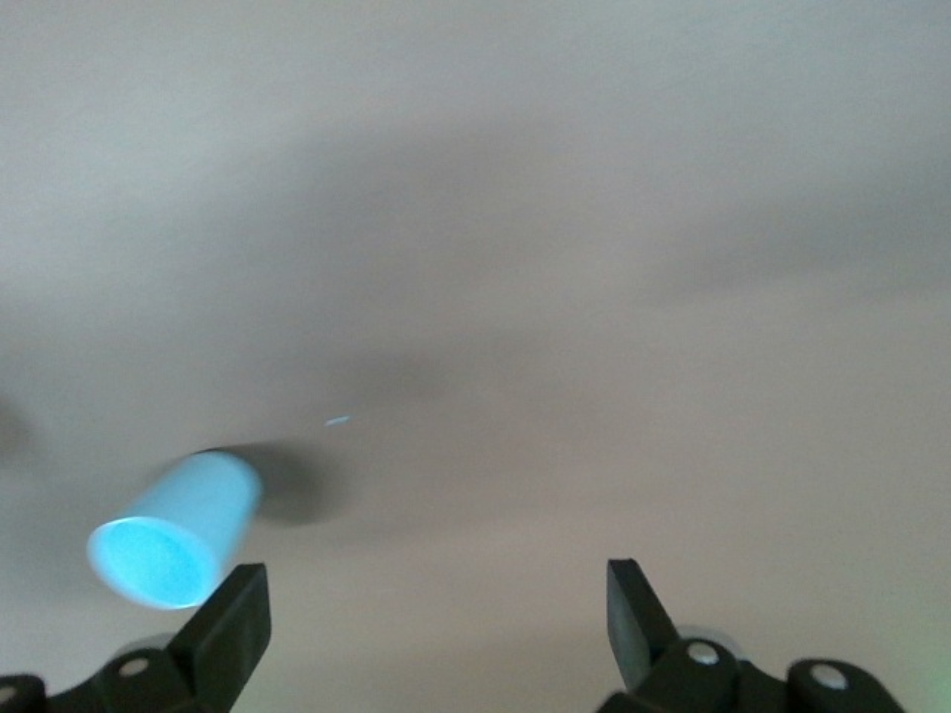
How far does the hand need to go straight ahead to be even with the cup at (164, 553)?
18.5 centimetres
In this picture, the cup at (164, 553) is left of the gripper or right?
left
